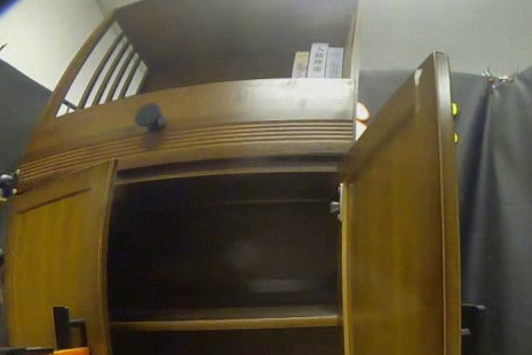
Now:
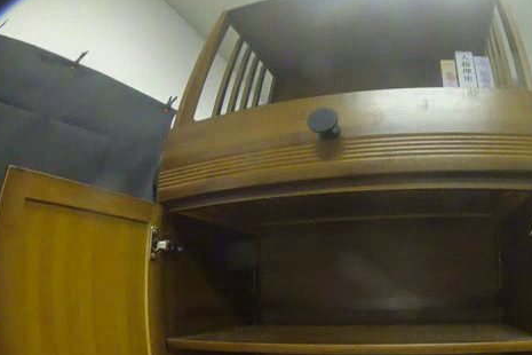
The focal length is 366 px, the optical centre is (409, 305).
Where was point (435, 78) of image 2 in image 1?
[286, 69]
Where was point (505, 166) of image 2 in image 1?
[305, 152]
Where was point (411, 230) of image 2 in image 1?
[244, 217]
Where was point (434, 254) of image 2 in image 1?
[264, 240]
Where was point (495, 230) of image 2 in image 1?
[325, 216]
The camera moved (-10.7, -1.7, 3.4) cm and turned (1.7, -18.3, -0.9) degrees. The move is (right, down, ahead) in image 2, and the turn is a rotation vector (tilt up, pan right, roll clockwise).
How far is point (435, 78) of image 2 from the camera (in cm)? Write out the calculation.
Match in image 1: (286, 69)
Lens distortion: too large to triangulate
Depth by eye ≈ 71.5 cm
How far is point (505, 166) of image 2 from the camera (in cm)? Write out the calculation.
Match in image 1: (305, 152)
Lens distortion: too large to triangulate
Depth by eye ≈ 40.4 cm
